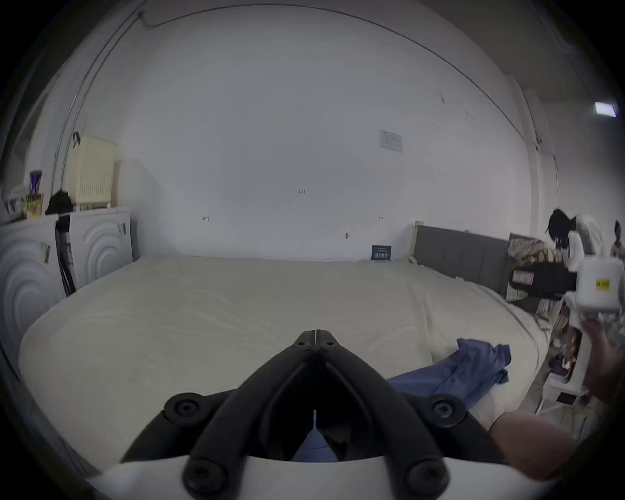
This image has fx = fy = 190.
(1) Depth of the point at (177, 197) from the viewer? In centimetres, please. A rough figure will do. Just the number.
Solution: 103
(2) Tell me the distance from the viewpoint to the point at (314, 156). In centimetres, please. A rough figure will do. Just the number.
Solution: 115
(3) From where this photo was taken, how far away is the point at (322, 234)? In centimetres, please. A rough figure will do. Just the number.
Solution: 127
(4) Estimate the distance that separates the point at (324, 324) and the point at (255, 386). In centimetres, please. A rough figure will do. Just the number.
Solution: 48
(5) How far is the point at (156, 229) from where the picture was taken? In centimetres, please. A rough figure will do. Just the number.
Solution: 103
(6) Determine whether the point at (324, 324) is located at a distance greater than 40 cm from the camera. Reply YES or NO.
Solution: YES
